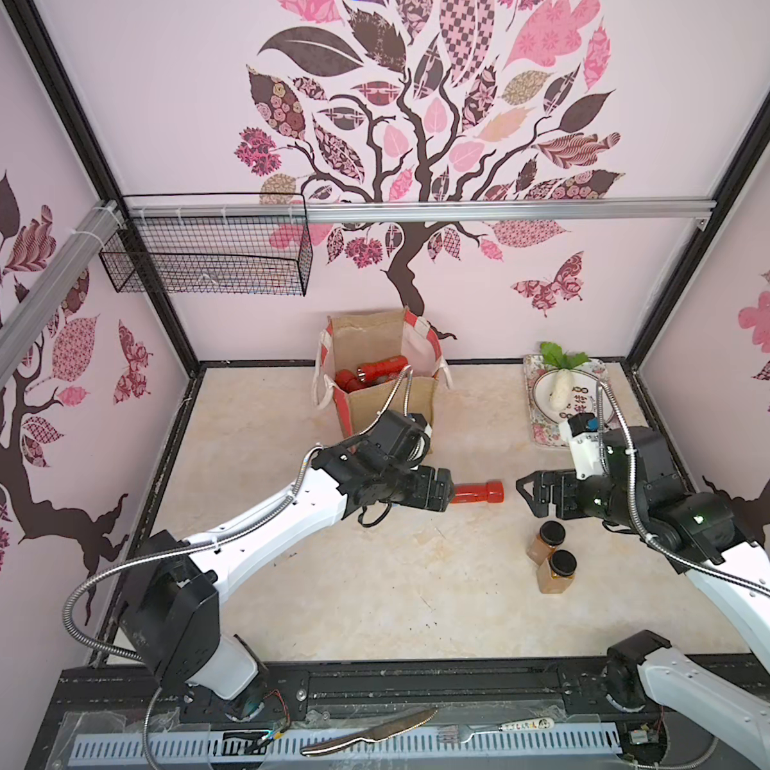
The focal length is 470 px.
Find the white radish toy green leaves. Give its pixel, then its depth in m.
(564, 364), 1.191 m
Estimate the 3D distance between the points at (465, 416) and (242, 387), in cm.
56.6
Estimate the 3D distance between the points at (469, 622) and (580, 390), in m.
0.632
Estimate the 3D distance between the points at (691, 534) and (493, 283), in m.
0.771
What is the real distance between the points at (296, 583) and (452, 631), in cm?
30.2
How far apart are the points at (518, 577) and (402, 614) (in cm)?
23.1
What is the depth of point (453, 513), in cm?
96.0
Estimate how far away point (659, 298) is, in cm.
113.0
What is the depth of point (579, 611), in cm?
84.1
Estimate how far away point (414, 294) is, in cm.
114.0
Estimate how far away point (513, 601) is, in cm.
85.1
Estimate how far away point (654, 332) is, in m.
1.177
